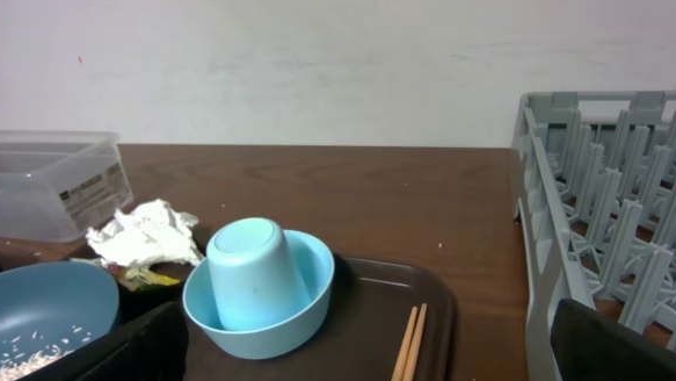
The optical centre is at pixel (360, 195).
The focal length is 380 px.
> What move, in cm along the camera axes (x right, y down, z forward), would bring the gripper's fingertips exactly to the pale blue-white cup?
(-7.1, 3.2, 17.2)
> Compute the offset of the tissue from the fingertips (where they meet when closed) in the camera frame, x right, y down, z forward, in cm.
(-22.3, 1.0, 29.6)
